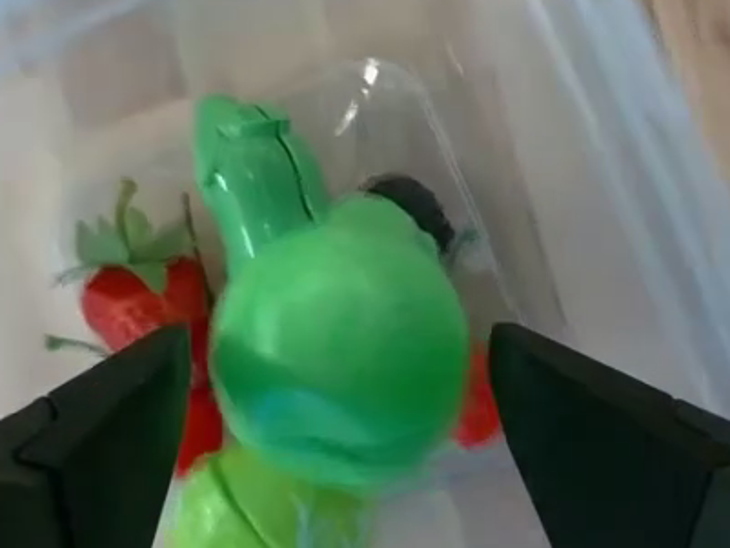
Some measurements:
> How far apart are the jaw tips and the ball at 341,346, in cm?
0.6 cm
